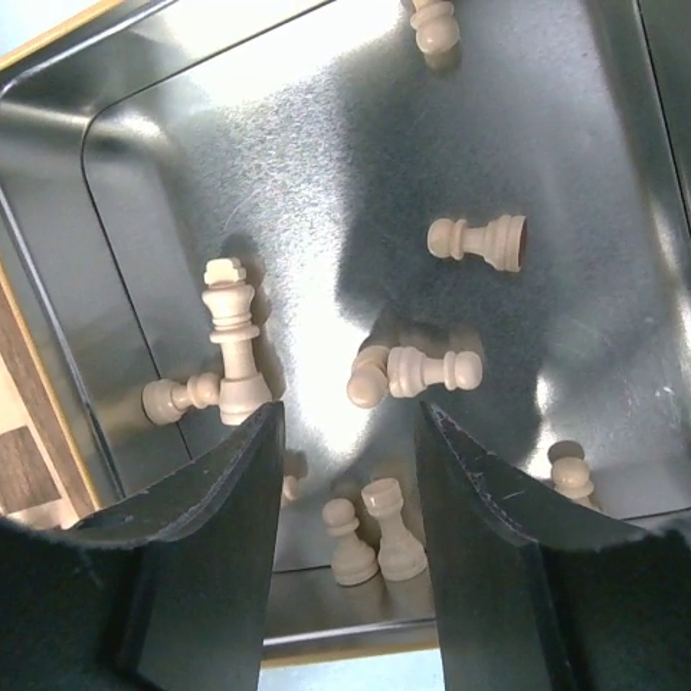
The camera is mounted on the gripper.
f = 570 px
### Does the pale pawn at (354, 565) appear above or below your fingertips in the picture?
below

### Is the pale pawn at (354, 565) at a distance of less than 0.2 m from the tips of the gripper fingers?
yes

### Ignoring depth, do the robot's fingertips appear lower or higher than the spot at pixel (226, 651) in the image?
higher

